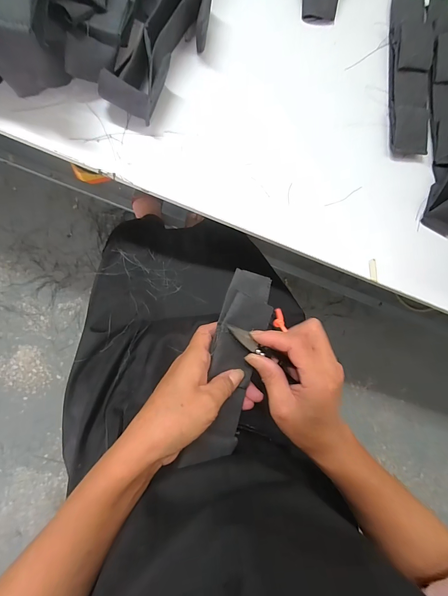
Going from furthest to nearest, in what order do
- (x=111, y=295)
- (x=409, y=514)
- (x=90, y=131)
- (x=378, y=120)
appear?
(x=111, y=295) > (x=378, y=120) > (x=90, y=131) > (x=409, y=514)

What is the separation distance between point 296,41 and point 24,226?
1.031 meters

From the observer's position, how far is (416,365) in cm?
119.0

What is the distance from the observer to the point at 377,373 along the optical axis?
47.85 inches

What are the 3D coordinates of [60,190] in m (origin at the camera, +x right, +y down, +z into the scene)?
(-0.570, -0.376, 1.038)

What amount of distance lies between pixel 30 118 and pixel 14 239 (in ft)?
2.908

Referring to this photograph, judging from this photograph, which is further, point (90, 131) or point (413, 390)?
point (413, 390)

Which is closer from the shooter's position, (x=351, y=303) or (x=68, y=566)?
(x=68, y=566)

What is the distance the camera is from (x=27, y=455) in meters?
1.070

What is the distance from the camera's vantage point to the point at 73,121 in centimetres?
30.9

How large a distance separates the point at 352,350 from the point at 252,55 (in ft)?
3.634

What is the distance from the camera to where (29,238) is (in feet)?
3.384

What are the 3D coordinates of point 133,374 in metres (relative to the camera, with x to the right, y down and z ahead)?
(-0.117, 0.098, 0.390)

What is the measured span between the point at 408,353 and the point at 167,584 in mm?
1263

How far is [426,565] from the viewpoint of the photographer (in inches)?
10.42

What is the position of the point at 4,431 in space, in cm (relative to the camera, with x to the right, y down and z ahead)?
(-77.5, 47.1, 107.8)

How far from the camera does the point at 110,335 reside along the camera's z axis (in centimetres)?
41.5

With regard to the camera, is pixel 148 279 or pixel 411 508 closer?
pixel 411 508

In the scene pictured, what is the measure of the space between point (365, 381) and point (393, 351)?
0.553 ft

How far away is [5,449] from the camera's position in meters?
1.076

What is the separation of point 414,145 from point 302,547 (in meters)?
0.424

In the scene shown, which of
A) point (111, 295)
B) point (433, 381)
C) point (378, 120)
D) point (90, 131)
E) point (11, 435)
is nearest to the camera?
point (90, 131)

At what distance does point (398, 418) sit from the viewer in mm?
1268
